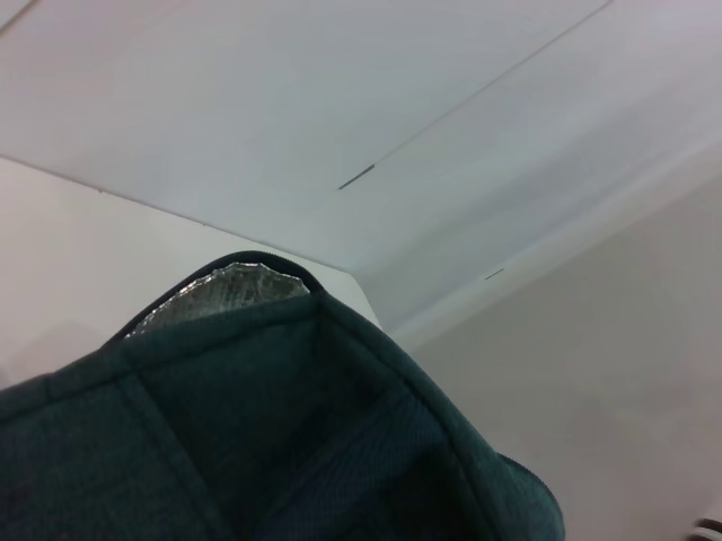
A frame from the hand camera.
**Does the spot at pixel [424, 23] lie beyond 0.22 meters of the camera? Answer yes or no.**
yes

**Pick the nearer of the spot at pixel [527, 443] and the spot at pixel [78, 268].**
spot at pixel [78, 268]

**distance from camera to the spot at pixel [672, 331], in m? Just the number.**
1.45

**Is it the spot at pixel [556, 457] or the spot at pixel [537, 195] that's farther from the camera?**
spot at pixel [556, 457]

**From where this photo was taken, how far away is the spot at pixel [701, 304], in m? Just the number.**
1.43

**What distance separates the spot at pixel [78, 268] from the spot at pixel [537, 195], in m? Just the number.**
0.71

